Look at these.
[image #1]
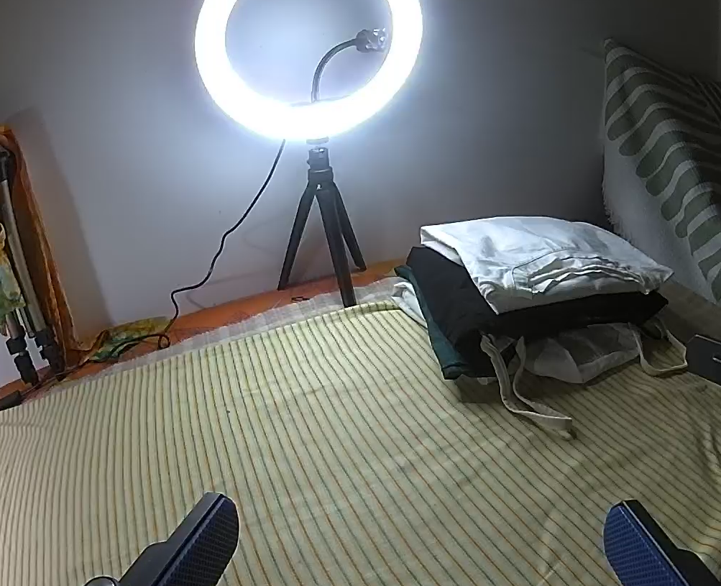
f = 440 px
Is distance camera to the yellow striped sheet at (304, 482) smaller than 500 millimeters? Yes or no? Yes.
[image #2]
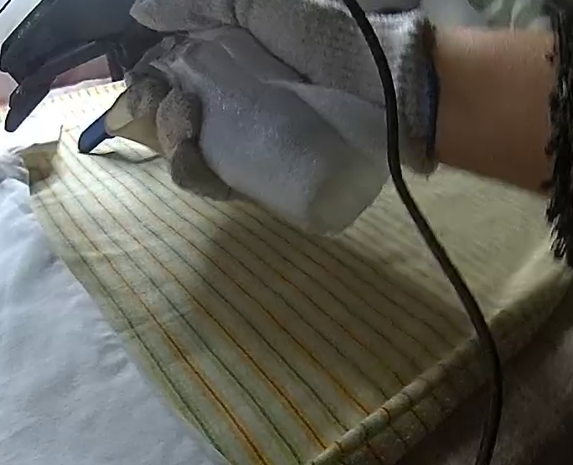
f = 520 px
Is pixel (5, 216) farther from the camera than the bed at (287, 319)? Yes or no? Yes.
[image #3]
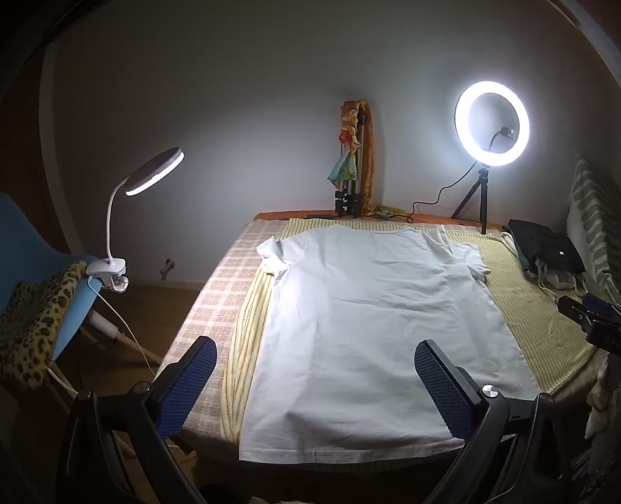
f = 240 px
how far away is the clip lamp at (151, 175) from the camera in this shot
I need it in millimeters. 228 millimeters.
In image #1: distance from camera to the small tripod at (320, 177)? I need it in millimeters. 544 millimeters.
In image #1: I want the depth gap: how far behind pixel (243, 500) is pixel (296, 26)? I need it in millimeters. 178 millimeters.
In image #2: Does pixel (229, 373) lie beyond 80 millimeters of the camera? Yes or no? Yes.
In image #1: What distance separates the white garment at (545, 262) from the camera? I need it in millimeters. 428 millimeters.
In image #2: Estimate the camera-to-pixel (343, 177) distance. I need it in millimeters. 178 millimeters.
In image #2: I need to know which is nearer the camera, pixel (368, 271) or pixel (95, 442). Pixel (95, 442).
